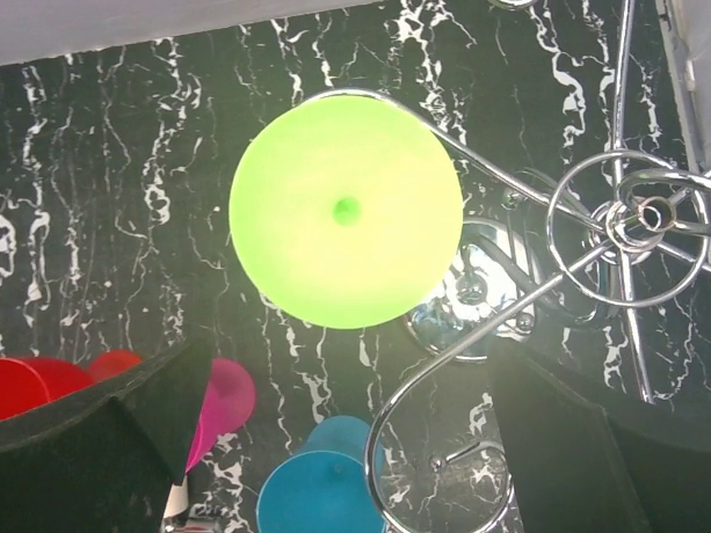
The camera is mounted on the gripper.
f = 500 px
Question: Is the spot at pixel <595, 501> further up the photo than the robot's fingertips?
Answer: no

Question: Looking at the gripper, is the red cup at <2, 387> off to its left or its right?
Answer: left

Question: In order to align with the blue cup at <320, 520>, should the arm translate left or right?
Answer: left

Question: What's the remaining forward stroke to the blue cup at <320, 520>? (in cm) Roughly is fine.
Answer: 2

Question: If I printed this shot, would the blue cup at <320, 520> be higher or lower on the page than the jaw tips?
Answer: lower

